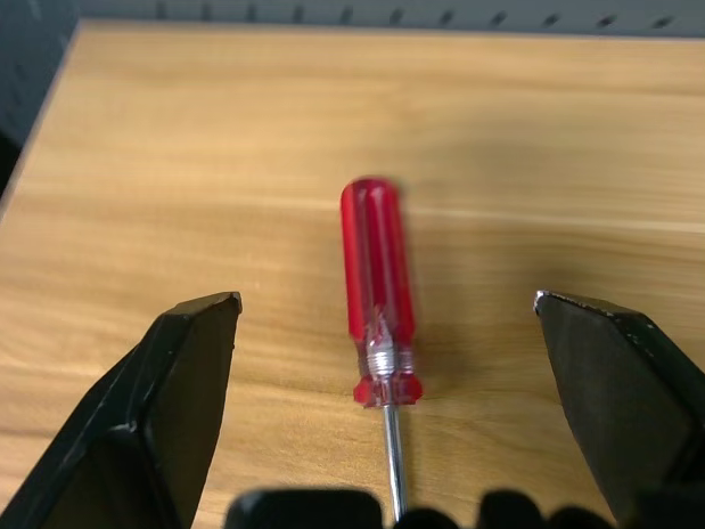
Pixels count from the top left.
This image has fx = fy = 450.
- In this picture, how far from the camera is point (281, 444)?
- around 165 mm
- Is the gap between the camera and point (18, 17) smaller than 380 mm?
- yes
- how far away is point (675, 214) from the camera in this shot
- around 187 mm
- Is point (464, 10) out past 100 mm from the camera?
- yes
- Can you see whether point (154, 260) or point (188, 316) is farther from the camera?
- point (154, 260)
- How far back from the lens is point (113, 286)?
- around 202 mm
